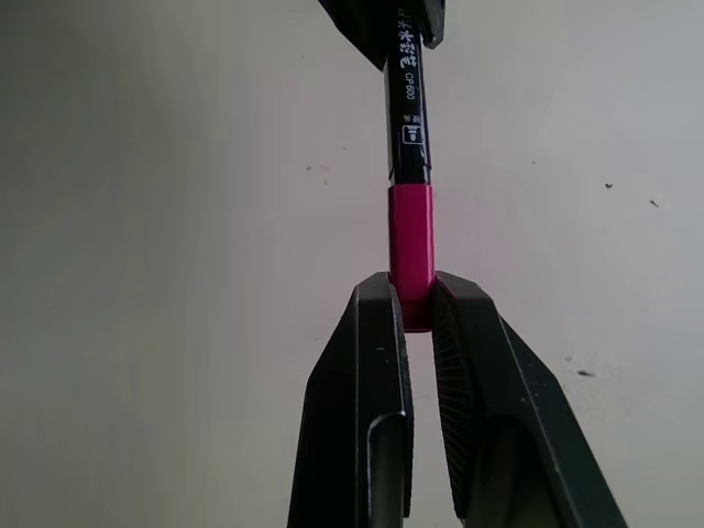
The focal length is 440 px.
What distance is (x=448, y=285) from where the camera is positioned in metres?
0.089

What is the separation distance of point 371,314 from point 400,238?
2.8 cm

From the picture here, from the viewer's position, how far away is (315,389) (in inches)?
2.51

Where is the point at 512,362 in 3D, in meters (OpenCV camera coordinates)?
(0.025, 0.015, 0.066)

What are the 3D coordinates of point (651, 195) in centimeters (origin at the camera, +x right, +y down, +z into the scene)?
(13.5, -3.0, 18.9)

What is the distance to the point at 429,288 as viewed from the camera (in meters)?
0.096

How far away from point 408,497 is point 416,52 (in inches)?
3.89

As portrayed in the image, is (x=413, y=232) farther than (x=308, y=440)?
Yes

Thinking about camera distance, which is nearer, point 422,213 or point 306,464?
point 306,464

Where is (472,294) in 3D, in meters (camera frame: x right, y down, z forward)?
(0.024, 0.006, 0.082)

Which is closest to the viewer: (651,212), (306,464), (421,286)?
(306,464)

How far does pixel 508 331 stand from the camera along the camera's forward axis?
7.1 cm

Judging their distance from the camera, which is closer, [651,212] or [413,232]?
[413,232]

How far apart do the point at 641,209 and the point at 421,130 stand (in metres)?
0.139

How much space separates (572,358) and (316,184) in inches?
4.86

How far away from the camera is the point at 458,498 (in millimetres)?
68

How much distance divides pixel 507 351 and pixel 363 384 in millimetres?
23

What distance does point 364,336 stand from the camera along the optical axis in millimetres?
71

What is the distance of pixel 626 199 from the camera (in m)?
0.188

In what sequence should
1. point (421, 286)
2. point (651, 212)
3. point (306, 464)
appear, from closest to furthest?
1. point (306, 464)
2. point (421, 286)
3. point (651, 212)

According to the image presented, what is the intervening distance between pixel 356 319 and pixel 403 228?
0.031 meters

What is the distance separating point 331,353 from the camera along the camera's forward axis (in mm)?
69

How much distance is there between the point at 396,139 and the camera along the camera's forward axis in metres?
0.102
